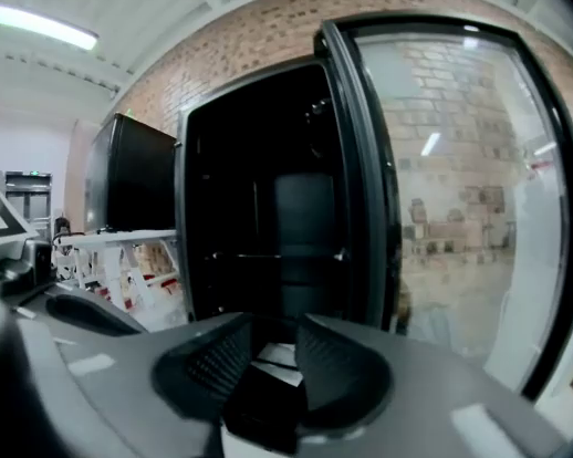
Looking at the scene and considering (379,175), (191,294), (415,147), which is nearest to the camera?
(379,175)

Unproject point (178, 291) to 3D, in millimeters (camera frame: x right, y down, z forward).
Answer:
(-456, 265, 598)

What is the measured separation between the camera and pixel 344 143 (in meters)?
0.213

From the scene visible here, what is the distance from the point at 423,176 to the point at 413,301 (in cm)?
45.9

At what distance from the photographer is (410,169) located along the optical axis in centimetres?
52.4

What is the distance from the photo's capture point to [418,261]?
0.525m

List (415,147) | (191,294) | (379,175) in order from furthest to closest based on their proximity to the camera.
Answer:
(415,147) → (191,294) → (379,175)

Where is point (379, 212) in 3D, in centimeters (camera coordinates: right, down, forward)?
(9.2, -1.6, 15.5)

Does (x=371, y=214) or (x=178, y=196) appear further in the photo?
(x=178, y=196)

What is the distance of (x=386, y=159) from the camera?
6.27 inches

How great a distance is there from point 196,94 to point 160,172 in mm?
592

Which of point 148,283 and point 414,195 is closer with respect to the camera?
point 148,283

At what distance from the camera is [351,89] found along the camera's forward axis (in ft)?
0.523

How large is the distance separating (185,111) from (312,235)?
51.0cm

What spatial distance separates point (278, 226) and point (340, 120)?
1.367 ft

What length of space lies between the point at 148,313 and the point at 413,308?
91.0 cm

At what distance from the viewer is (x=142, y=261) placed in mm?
993

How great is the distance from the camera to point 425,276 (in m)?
0.517

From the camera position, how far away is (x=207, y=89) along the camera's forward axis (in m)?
0.767

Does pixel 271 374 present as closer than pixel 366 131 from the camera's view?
No

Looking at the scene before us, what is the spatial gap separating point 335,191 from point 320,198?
54 millimetres

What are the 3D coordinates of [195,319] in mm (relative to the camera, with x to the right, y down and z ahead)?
(-206, 206, 318)

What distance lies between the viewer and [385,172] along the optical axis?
158 mm
